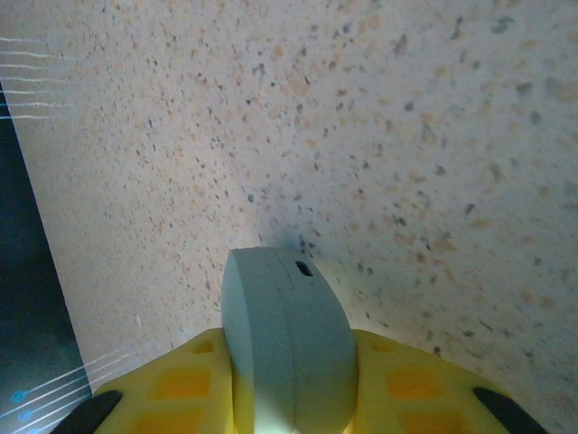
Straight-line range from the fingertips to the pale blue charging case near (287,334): 26 millimetres.
